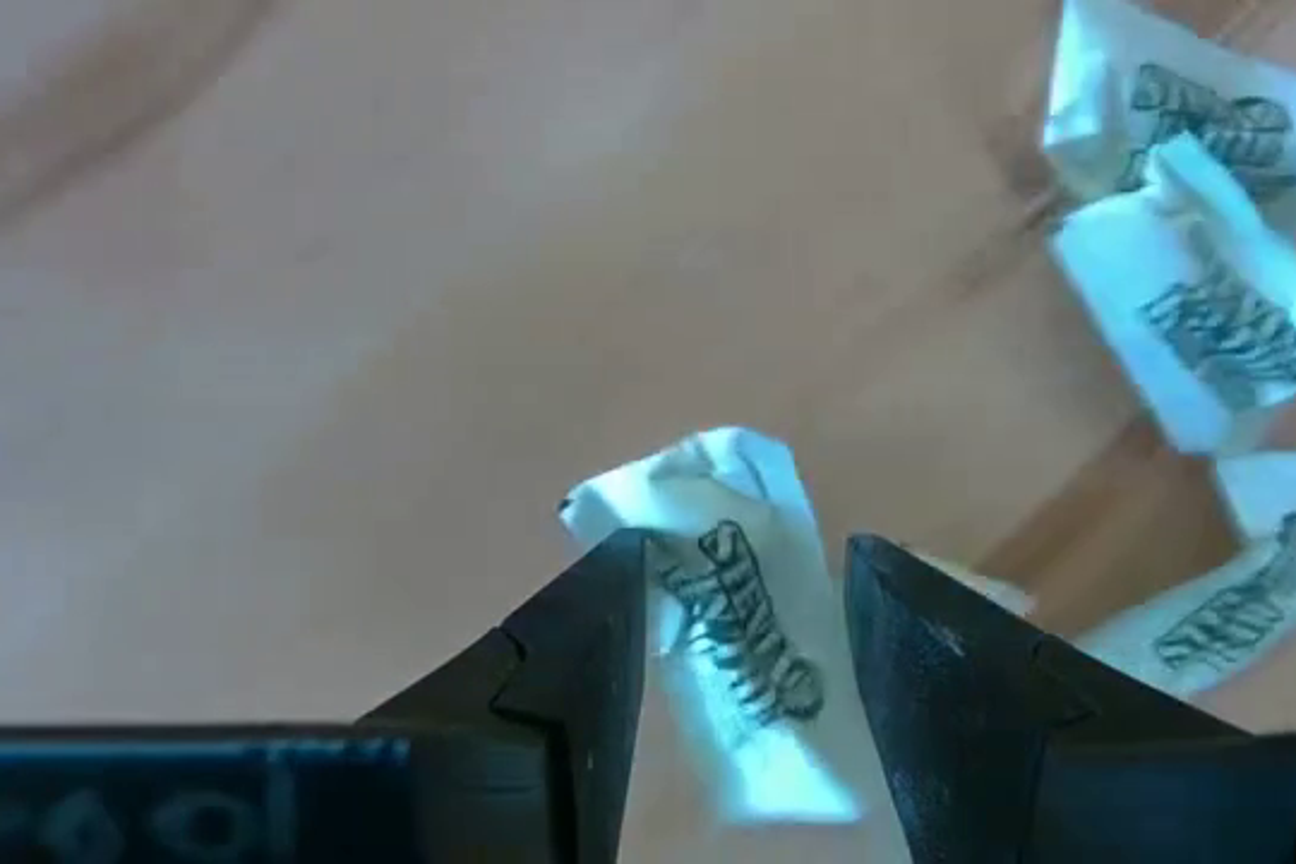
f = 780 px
**The crinkled packet seen at (1232,325) less wide than 0.013 meters? True or false?**
False

**Camera-to-crinkled packet seen at (1232,325) range? Answer in a sentence.**
Looking through the camera, the crinkled packet seen at (1232,325) is about 0.117 meters away.

